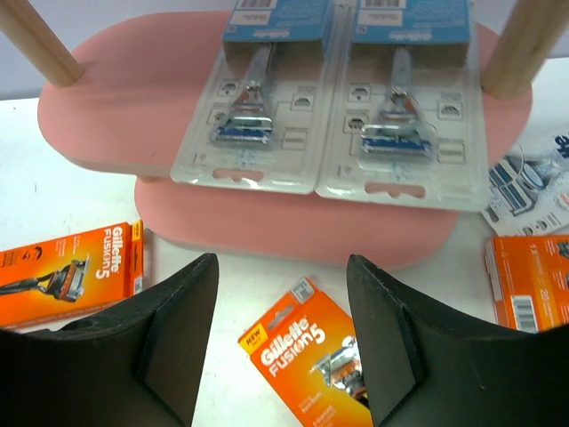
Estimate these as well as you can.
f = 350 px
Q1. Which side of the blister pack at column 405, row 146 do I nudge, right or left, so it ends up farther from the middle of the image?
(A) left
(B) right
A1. A

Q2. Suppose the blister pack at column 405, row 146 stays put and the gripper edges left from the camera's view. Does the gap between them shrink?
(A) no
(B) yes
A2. A

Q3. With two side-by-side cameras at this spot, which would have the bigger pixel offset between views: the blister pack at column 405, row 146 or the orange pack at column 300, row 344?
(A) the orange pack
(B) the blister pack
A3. B

